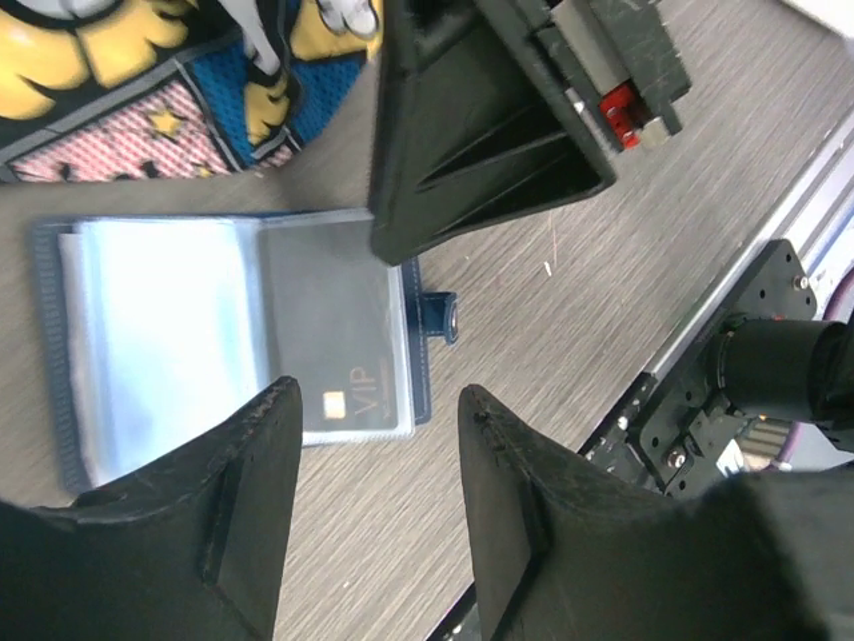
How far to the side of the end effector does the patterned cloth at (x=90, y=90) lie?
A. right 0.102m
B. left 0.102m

B.

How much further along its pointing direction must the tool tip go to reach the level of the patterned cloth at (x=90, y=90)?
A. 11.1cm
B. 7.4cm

A.

